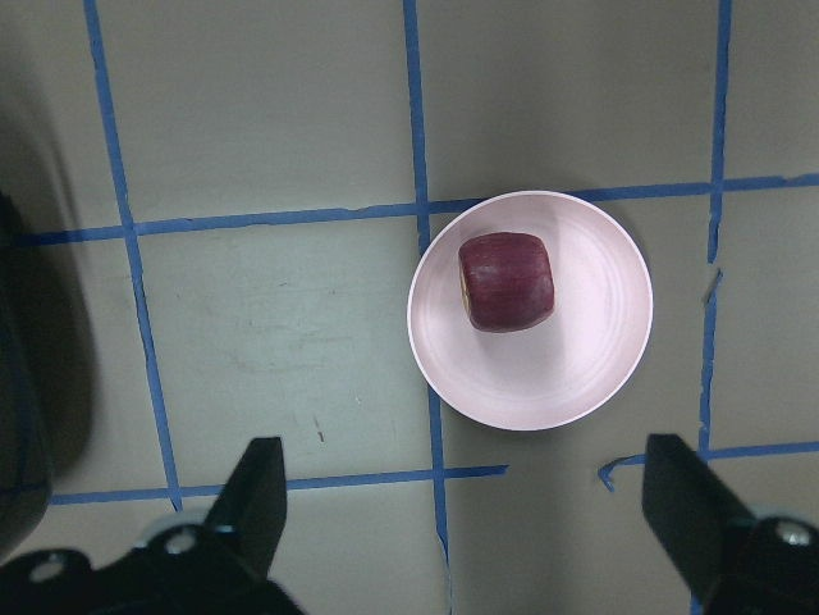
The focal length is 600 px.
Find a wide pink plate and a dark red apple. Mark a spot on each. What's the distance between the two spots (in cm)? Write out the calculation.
Wide pink plate: at (541, 377), depth ≈ 51.2 cm
Dark red apple: at (507, 287), depth ≈ 41.8 cm
Offset across the image ≈ 8.6 cm
Depth offset = 51.2 - 41.8 = 9.4 cm
Distance = sqrt(offset across the image^2 + depth offset^2) = sqrt(8.6^2 + 9.4^2) = 12.7 cm
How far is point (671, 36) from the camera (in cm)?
45.7
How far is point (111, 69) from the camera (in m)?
0.456
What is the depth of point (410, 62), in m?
0.458
